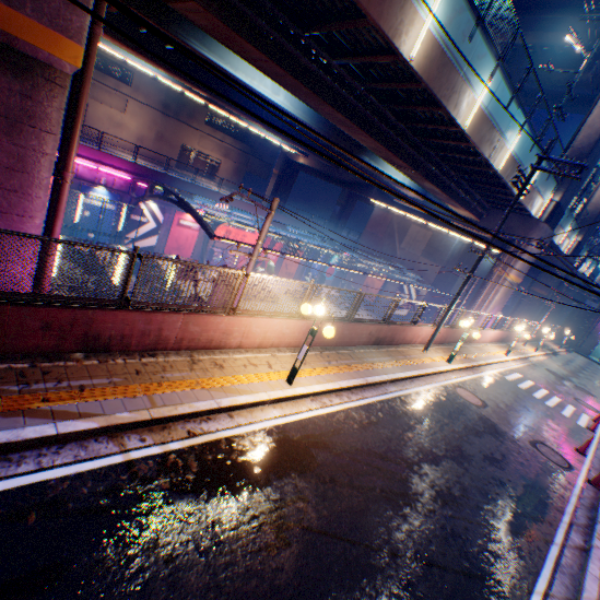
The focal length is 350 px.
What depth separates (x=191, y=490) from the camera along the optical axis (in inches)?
209

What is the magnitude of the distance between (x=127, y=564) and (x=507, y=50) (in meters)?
19.1

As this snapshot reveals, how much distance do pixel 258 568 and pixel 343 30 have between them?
13.7 m

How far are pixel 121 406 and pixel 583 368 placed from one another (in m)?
44.6

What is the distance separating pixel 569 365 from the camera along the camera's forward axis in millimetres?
34361

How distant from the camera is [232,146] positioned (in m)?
52.6

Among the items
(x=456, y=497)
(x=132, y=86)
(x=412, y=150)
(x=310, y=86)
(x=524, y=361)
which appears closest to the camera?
(x=456, y=497)

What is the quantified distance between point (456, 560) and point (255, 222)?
24.7m

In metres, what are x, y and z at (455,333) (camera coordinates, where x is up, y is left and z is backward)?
(-2.00, -8.97, -20.15)

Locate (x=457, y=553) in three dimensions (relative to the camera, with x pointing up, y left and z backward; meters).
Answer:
(-4.70, -2.91, -6.32)

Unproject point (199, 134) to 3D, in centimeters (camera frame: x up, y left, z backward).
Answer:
(2262, 1384, -4892)

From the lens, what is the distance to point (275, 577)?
463 cm

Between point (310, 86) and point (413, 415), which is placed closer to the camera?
point (413, 415)

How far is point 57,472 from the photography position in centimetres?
474

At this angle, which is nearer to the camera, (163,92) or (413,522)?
(413,522)

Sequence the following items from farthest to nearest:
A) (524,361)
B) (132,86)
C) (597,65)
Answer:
(132,86) → (597,65) → (524,361)

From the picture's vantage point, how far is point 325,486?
650cm

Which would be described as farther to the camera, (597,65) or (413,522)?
(597,65)

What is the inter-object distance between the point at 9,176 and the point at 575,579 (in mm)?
13273

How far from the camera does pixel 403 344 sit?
1629 cm

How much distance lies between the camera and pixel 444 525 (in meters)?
6.86

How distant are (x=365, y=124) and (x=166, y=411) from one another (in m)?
15.0

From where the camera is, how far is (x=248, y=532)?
16.6 ft
